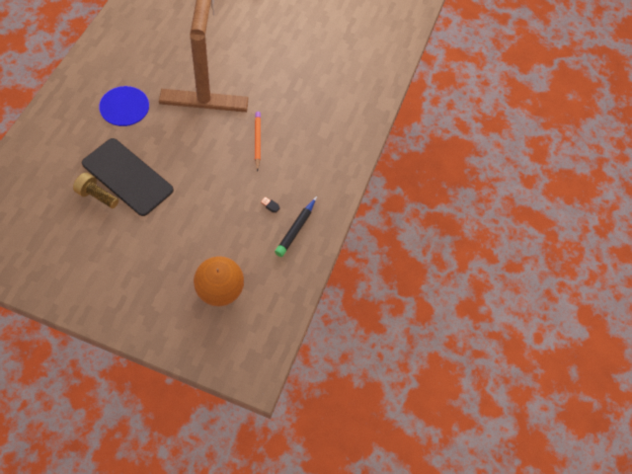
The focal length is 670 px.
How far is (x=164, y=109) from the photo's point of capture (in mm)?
1220

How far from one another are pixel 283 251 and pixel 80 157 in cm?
39.5

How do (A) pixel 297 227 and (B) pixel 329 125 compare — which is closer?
(A) pixel 297 227

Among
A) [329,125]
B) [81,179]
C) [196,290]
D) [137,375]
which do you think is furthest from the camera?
[137,375]

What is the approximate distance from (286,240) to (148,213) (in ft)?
0.78

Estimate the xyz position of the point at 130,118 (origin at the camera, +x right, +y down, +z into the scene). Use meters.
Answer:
(-0.332, -0.213, 1.200)

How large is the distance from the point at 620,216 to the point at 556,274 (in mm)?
297

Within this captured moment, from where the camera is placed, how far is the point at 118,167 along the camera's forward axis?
3.763 ft

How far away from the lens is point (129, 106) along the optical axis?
1.21 metres

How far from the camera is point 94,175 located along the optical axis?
3.731 feet

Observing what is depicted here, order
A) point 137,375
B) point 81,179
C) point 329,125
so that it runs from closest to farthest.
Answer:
point 81,179
point 329,125
point 137,375

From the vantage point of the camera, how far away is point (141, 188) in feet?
3.71

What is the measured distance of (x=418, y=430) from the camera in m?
1.63

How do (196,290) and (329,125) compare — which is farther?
(329,125)

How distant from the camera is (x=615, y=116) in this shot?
213.5 centimetres

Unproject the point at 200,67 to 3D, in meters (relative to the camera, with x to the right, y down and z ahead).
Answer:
(-0.194, -0.286, 1.133)

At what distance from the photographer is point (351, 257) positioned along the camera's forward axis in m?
1.83

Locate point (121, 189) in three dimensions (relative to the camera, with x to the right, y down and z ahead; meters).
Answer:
(-0.327, -0.081, 1.128)

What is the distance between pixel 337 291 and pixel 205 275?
31.76 inches

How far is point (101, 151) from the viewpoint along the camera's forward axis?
115.8 cm

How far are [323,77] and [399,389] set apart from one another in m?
0.81

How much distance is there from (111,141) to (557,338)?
1241mm

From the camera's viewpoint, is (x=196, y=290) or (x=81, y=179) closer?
(x=196, y=290)
